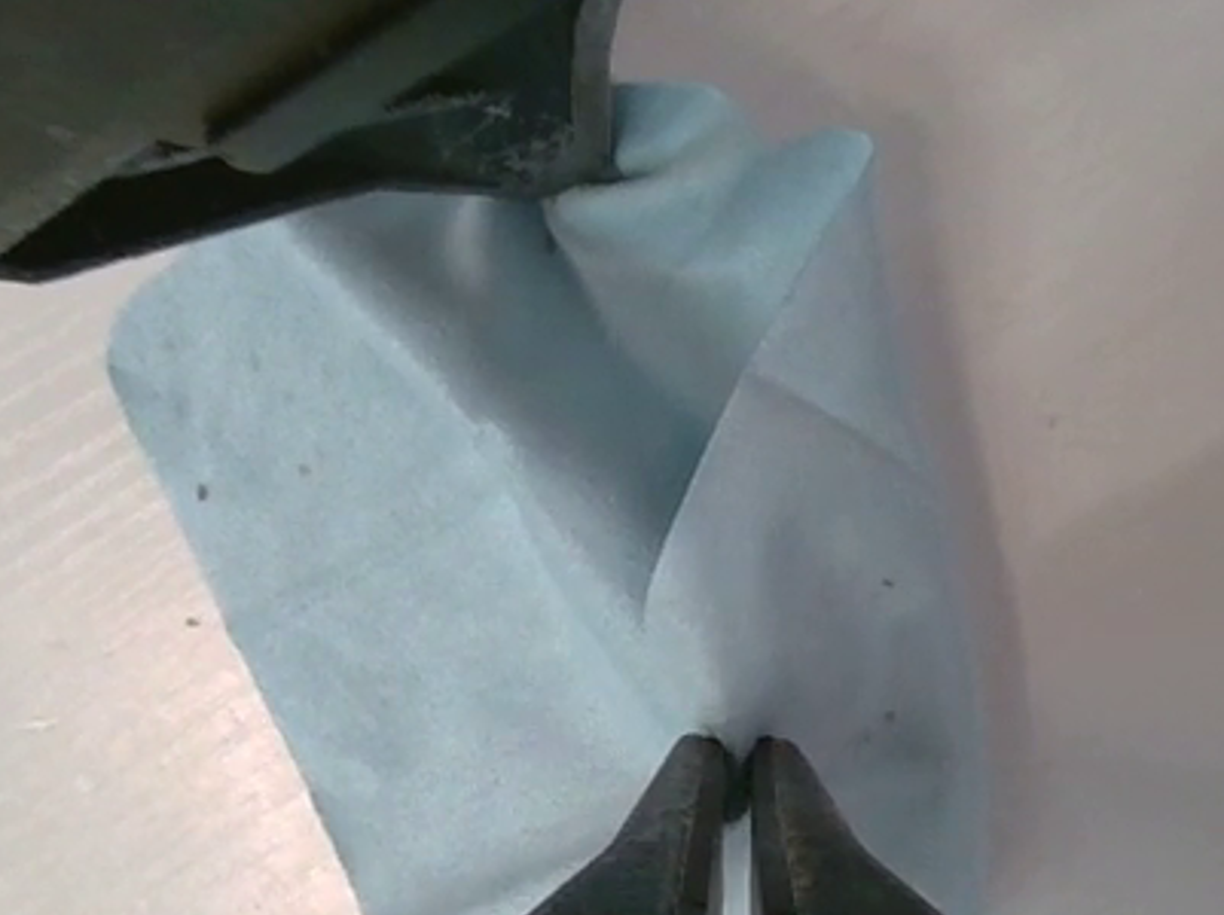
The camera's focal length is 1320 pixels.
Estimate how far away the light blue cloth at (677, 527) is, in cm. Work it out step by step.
Real size ≈ 9.5 cm
Edge pixels: (223, 617), (933, 477)
Size in the image = √((933 − 223)² + (617 − 477)²) = 724 px
Distance from the camera = focal length × real size / size in the image = 1320 × 9.5 / 724 = 17.3 cm
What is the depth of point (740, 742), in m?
0.16
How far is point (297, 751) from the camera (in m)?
0.17
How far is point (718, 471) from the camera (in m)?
0.16
